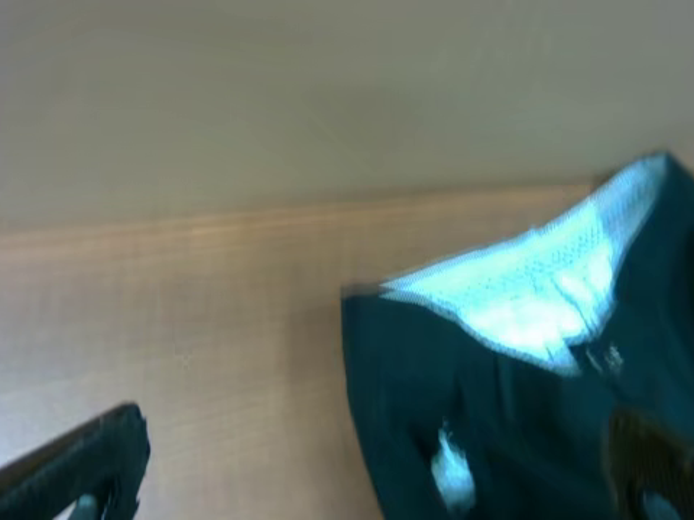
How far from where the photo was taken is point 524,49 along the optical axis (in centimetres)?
27.7

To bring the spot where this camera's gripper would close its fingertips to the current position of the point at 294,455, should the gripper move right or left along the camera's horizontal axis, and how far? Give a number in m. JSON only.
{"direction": "left", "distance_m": 0.038}

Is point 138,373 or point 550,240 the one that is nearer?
point 138,373

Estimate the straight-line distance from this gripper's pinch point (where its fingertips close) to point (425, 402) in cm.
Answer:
21.7

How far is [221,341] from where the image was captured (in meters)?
0.322

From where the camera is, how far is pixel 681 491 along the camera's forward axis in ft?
0.220

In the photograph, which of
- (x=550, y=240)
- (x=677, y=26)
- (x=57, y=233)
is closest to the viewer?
(x=677, y=26)

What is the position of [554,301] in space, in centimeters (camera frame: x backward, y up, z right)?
(-37.9, -3.4, 17.3)

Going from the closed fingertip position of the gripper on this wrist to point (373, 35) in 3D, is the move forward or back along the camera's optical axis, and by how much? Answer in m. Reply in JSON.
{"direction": "forward", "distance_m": 0.150}

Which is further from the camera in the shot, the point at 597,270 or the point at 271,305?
the point at 597,270

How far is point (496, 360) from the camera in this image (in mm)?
338

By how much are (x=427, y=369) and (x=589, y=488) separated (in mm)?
134

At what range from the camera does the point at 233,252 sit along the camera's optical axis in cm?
35.6

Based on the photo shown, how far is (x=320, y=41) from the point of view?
24.3 centimetres

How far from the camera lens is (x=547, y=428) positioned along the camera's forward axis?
1.045 ft

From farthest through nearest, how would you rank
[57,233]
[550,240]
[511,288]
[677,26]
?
[550,240], [511,288], [57,233], [677,26]

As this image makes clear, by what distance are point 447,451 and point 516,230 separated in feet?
0.677

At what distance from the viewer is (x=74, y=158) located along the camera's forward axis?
0.284 meters

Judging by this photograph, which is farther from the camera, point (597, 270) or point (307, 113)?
point (597, 270)

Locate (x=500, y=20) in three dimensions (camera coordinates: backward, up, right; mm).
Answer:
(-252, 132, 85)

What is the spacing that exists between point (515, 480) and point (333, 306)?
169mm

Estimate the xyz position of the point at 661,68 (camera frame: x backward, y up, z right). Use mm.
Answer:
(-319, 138, 226)

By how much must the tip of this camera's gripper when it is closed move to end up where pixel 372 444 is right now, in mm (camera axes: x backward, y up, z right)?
(-186, -77, 10)

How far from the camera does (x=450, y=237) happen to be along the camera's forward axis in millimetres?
393

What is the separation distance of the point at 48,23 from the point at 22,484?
209 mm

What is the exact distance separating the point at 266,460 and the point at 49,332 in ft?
0.524

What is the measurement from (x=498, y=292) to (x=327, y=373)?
0.155 meters
